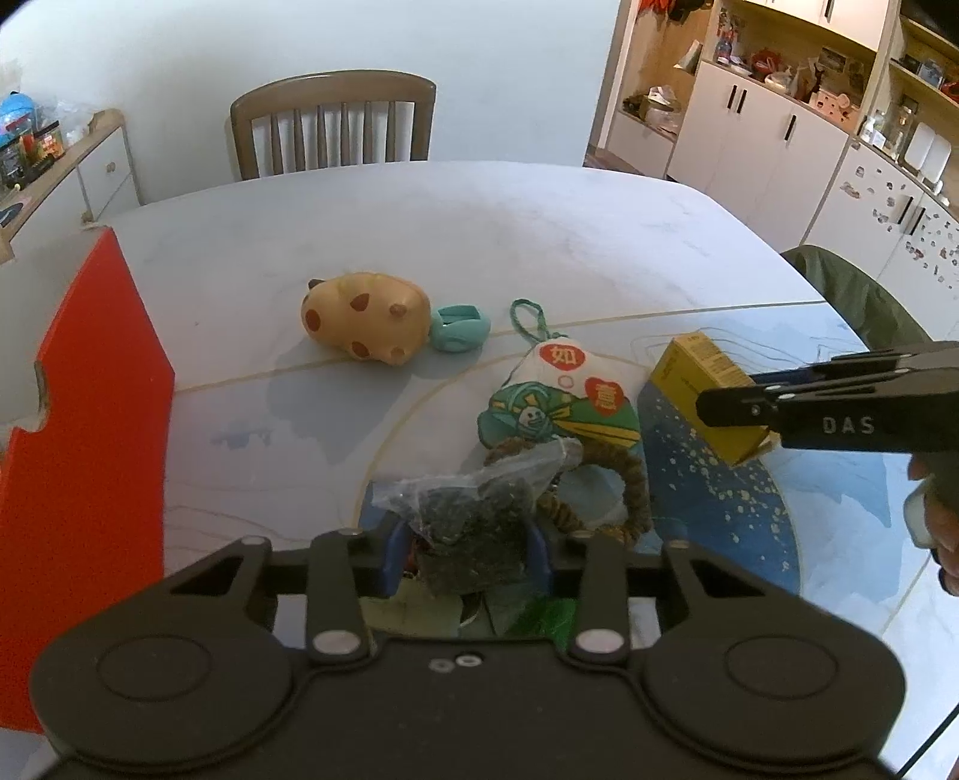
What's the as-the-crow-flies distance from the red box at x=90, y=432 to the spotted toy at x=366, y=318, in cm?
14.5 cm
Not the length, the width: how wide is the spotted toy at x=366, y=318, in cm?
4.8 cm
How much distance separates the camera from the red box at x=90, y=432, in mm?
124 mm
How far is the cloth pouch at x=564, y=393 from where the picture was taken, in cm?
20.3 cm
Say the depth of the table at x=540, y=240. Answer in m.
0.364 m
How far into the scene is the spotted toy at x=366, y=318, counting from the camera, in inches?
8.8 in
